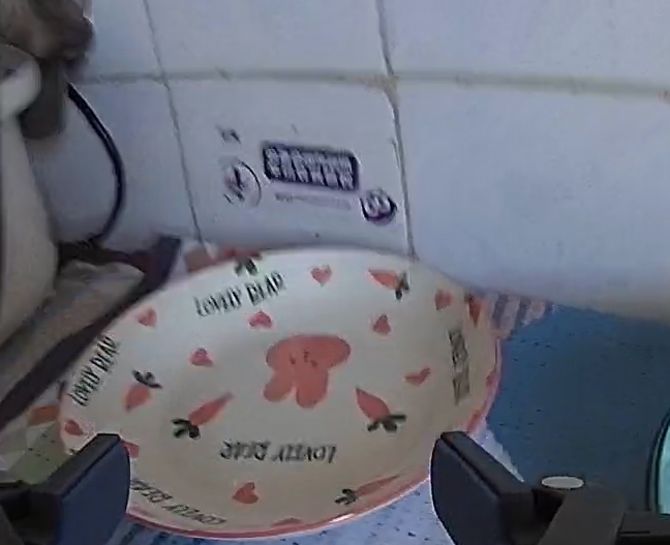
Say the depth of the spot at (334, 249).
42.6 cm
How distant is the spot at (440, 94) from the spot at (114, 247)?
28.2 cm
What's the distance to the spot at (198, 255) from the camera position?
47.4 cm
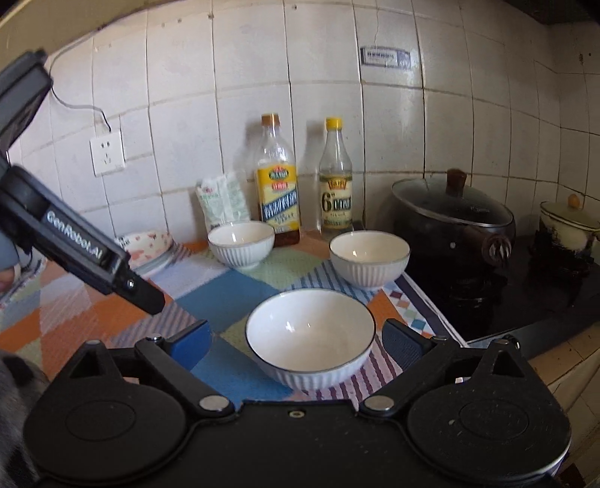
Say the depth of the spot at (97, 159).
50.1 cm
How distant is the spot at (66, 193) from the spot at (350, 466)?
80.3 cm
What's the distance to the spot at (338, 380) from the camera position?
21.0 cm
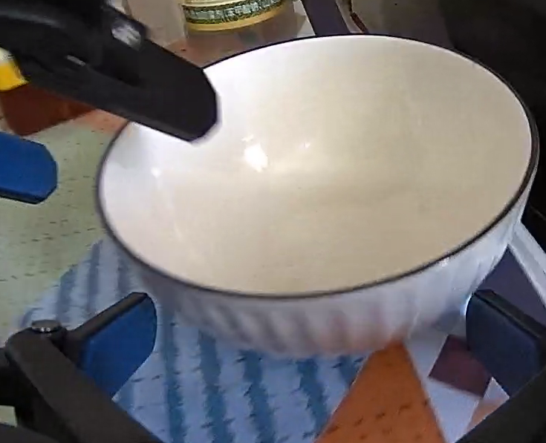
Say the depth of the spot at (453, 384).
14.7 cm
How distant is the spot at (473, 408) from the spot at (6, 430)?
12.1 cm
What's the distance to the spot at (473, 408) from the camera position?
13.9 cm
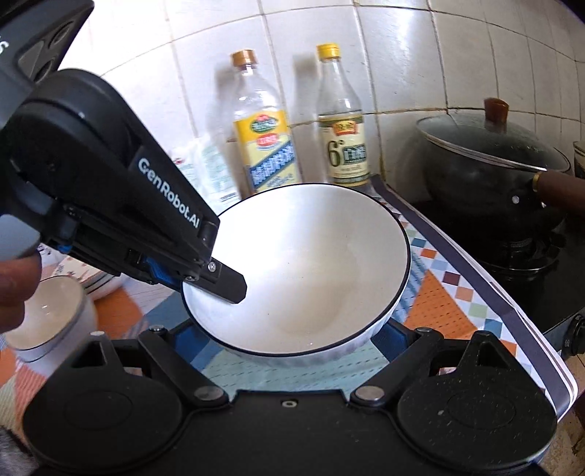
Say the depth of the spot at (117, 78).
32.7 cm
How distant is the spot at (222, 122) from the spot at (309, 248)?
33.9 cm
What's the distance to the spot at (290, 289) from the camera position?
15.4 cm
